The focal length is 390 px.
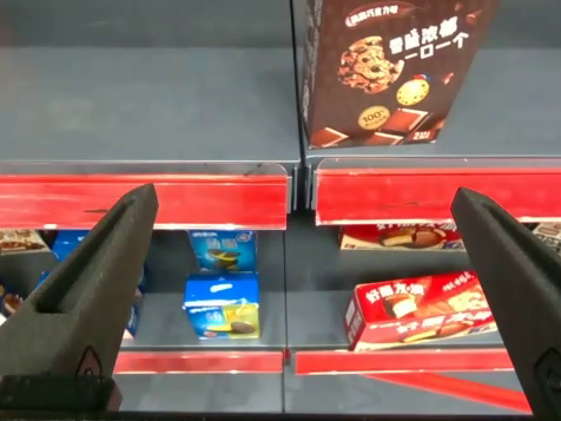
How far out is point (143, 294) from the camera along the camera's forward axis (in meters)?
0.614

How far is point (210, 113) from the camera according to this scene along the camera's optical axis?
30.2cm

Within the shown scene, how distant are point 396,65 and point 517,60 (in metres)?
0.186

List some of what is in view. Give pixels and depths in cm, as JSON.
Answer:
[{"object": "dark brown cookie box", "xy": [394, 68], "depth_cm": 21.8}, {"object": "red pack", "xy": [417, 310], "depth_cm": 51.4}]

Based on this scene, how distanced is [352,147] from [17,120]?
10.06 inches

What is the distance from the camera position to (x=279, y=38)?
0.366m

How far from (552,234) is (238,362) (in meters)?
0.546

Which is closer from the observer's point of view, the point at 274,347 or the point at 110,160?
the point at 110,160

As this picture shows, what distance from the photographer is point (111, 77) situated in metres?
0.327

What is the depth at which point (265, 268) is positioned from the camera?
66.3 centimetres

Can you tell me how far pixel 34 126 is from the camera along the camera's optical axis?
0.289m

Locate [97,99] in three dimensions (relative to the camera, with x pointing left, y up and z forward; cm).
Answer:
(14.9, 9.0, 30.9)

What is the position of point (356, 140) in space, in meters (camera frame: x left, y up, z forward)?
(-0.052, 0.048, 0.263)

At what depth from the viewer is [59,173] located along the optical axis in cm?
27.1

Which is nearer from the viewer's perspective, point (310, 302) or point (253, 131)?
point (253, 131)

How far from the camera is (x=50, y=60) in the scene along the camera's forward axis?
1.105 feet

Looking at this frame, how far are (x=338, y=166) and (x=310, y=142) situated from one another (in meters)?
0.026

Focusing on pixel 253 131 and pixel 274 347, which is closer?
pixel 253 131
